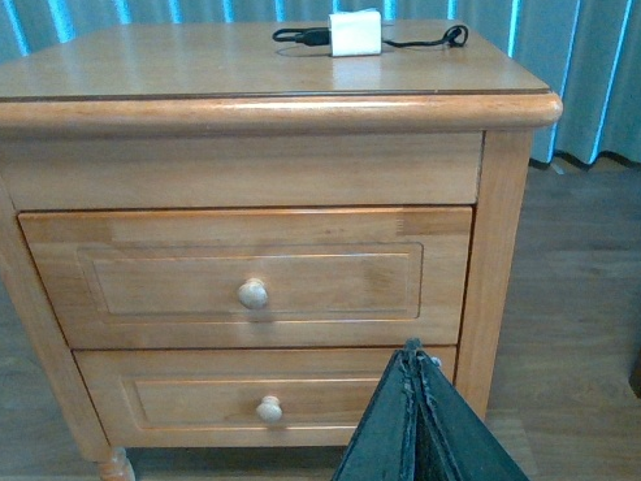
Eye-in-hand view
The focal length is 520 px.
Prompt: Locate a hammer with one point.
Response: Can't see any hammer.

Prompt: The drawer near x=246, y=276 — depth, in centimeters? Just the number.
Response: 46

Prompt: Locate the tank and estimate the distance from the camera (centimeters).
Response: No tank in view.

Prompt: Point to the charger block.
Response: x=355, y=33

Prompt: What is the distance between the camera and the spot at pixel x=531, y=105, in centimeters? Just the number.
Response: 36

